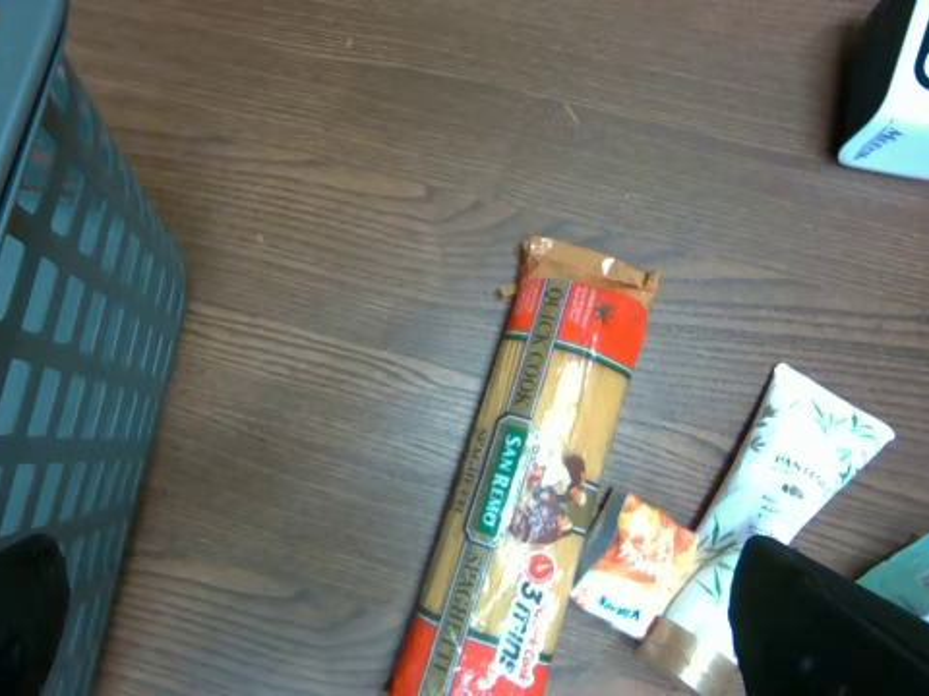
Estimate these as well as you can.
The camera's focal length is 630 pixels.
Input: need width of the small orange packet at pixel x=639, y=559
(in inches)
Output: My estimate is 2.3 inches.
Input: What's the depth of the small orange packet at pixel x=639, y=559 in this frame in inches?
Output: Somewhere near 14.6 inches.
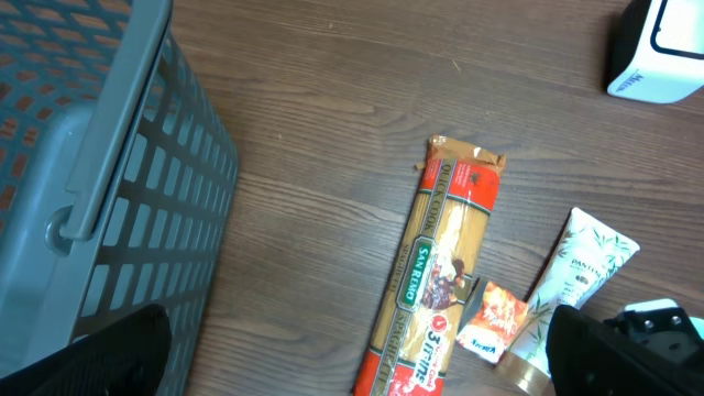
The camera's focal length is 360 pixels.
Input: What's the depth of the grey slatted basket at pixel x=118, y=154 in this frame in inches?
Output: Somewhere near 6.3 inches.
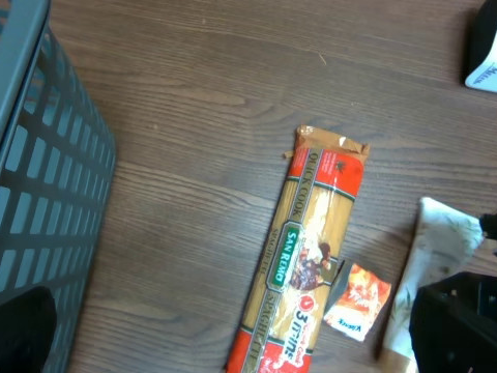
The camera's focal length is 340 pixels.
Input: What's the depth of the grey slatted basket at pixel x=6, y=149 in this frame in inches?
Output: Somewhere near 6.4 inches.
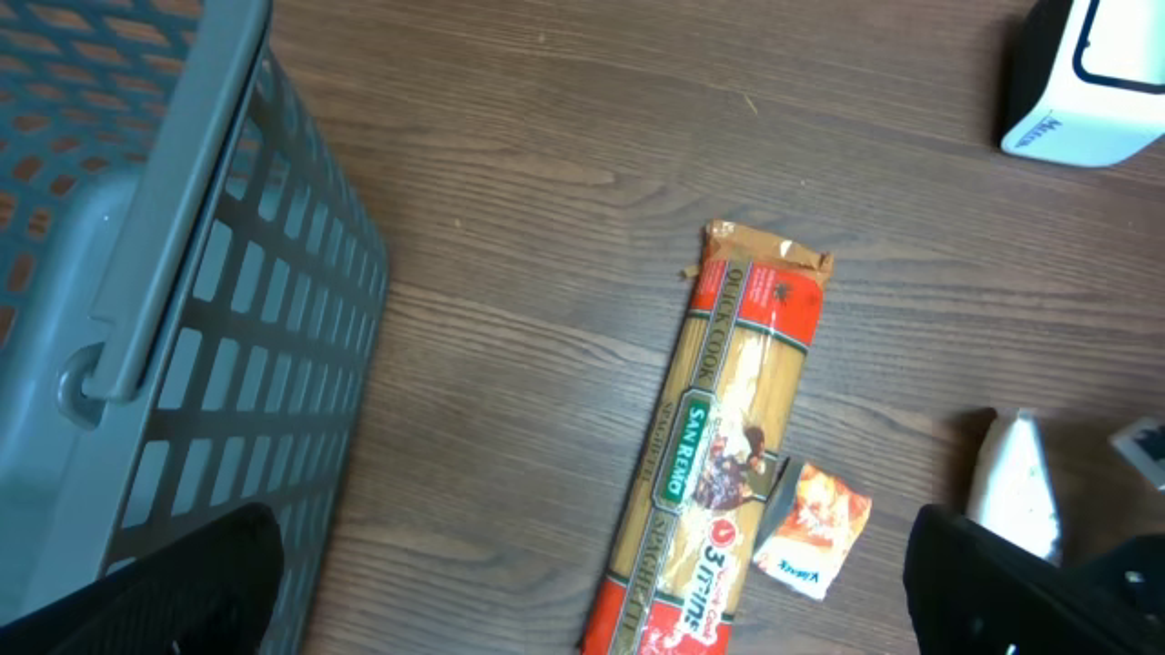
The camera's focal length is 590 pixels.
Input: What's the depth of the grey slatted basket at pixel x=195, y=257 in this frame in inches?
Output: Somewhere near 6.4 inches.
